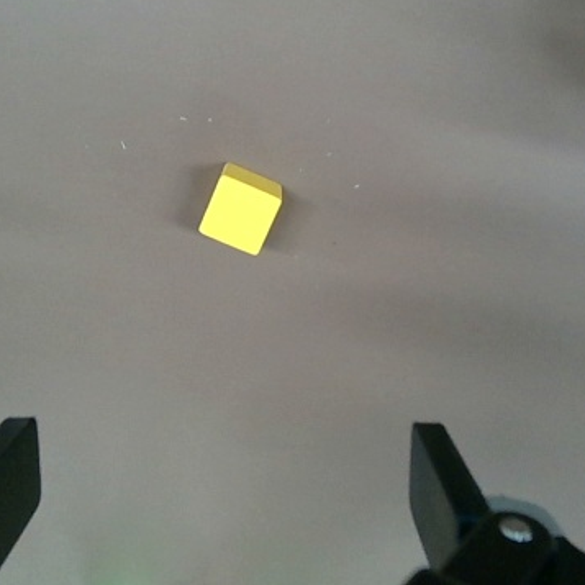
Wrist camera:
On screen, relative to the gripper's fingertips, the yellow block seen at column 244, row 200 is higher.
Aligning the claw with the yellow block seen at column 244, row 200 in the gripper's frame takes 0.3 inches left and 1.1 inches up.
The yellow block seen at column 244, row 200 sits 12.6 inches from the gripper's fingertips.
